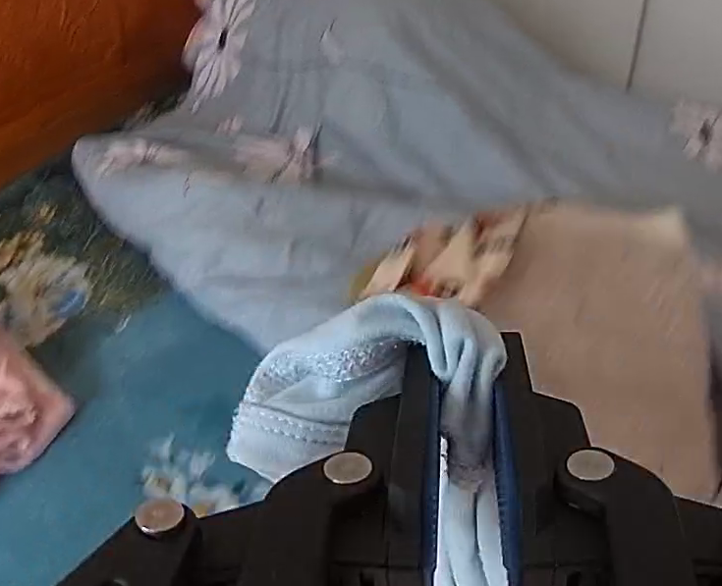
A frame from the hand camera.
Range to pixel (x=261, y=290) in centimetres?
76.0 cm.
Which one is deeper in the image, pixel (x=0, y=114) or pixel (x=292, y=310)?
Pixel (x=0, y=114).
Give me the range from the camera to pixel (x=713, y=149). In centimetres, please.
103.0 cm.
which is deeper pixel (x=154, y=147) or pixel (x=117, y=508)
Pixel (x=154, y=147).
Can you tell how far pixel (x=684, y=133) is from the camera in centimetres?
104.6 cm.
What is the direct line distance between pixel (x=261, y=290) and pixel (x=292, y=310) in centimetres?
5.0 cm.
